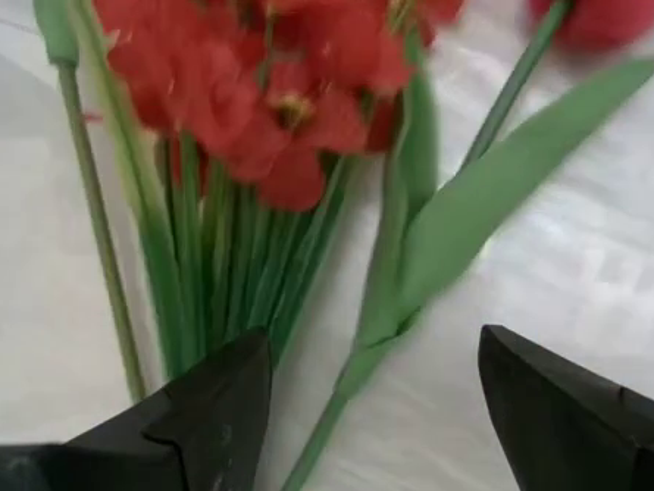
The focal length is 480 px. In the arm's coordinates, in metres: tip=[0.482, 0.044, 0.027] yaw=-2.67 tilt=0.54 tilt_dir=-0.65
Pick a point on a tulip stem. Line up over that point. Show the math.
Tulip stem: at (387, 318)
Spot straight below the gripper: (392, 344)
Offset right in the picture ≈ -0.001 m
Offset up in the picture ≈ 0.007 m
Picture right, in the arm's axes = (cos(yaw), sin(yaw)) = (cos(-2.67), sin(-2.67)) = (-0.891, -0.454)
Picture up, in the arm's axes = (-sin(yaw), cos(yaw)) = (0.454, -0.891)
Move = offset right · picture right + offset up · picture up = -0.001 · (-0.891, -0.454) + 0.007 · (0.454, -0.891) = (0.004, -0.006) m
Target = tip + move = (0.482, 0.044) + (0.004, -0.006) = (0.486, 0.038) m
Length of the move = √(0.004² + (-0.006)²) = 0.007 m
Already lined up (within 0.02 m)? 0.007 < 0.02, so yes
